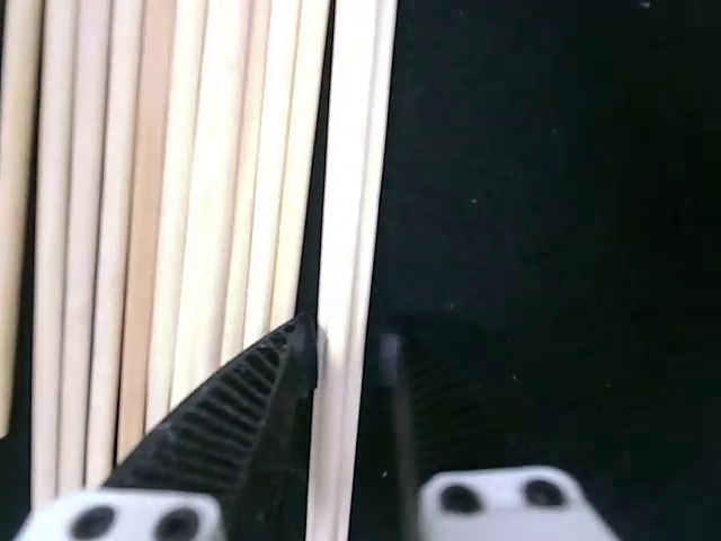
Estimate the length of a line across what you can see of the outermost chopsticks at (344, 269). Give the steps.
Real size: about 1.2 cm
Edges: (320, 268), (370, 271)
Size in the image = sqrt((370 - 320)^2 + (271 - 268)^2) = 50 px
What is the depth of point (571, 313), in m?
0.12
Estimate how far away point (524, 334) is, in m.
0.13
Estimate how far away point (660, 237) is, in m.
0.12
